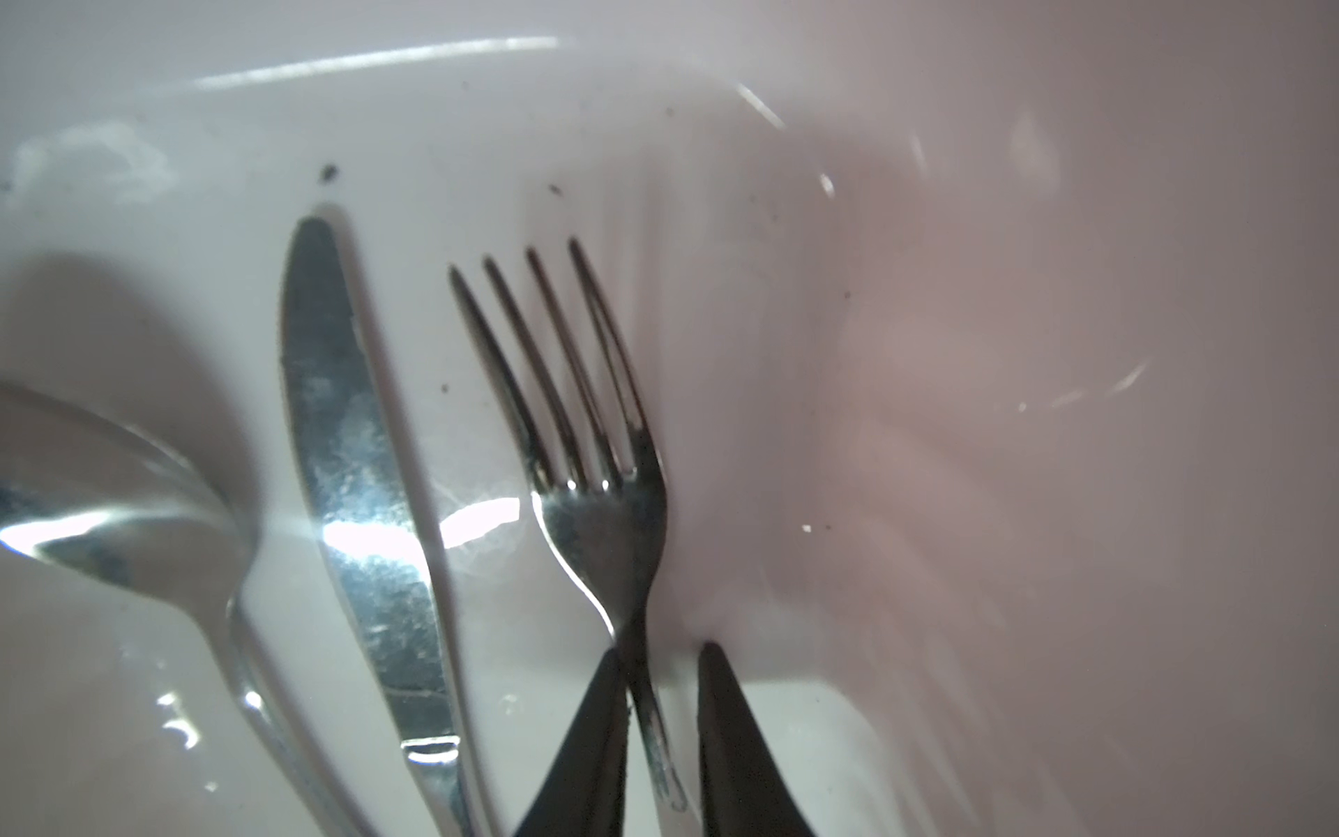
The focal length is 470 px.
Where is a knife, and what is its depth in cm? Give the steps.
Location: (337, 420)
Edges: (322, 547), (413, 521)
Span in pixels = √((413 - 322)² + (547 - 521)²) = 95 px
Physical span ≈ 1.6 cm
Depth = focal length × physical span / span in pixels = 470 × 1.6 / 95 = 7.9 cm
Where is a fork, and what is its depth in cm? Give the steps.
Location: (602, 510)
Edges: (554, 555), (667, 514)
Span in pixels = √((667 - 554)² + (555 - 514)²) = 120 px
Physical span ≈ 2.1 cm
Depth = focal length × physical span / span in pixels = 470 × 2.1 / 120 = 8.2 cm
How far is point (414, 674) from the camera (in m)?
0.090
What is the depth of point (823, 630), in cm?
9.1
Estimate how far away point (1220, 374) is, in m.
0.076
